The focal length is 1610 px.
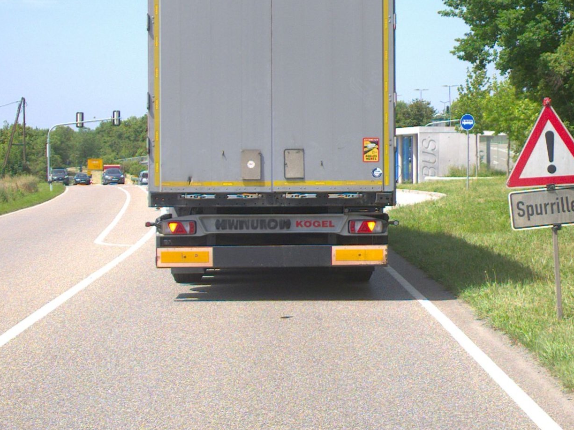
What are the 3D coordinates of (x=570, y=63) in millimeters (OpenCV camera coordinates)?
(7502, -3996, 42478)

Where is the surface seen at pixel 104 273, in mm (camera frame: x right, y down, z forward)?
(-2312, 735, 20407)

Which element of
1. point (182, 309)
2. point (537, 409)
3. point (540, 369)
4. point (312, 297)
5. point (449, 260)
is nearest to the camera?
point (537, 409)

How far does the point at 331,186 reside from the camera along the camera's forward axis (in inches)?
630

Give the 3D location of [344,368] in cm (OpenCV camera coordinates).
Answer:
(41, 108, 1137)

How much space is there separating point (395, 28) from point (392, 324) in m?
3.05

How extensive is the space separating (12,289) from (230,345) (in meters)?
6.54

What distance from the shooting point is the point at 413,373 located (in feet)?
36.2

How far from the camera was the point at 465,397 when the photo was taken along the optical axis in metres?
10.2

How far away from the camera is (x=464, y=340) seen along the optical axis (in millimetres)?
13089

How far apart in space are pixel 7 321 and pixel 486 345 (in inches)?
181

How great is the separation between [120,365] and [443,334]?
3.24 meters

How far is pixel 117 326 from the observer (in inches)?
560

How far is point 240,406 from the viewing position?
9.62 m

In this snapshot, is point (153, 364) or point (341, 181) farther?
point (341, 181)

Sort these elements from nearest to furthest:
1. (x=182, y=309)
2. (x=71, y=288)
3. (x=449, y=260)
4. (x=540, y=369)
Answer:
1. (x=540, y=369)
2. (x=182, y=309)
3. (x=71, y=288)
4. (x=449, y=260)

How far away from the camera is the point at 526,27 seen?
141 ft

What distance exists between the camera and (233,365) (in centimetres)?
1148

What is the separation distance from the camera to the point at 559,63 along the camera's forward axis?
42.7 meters

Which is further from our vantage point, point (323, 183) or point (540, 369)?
point (323, 183)

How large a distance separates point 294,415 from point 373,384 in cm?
129

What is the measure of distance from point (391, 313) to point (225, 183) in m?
2.12

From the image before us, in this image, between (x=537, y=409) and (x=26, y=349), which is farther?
(x=26, y=349)
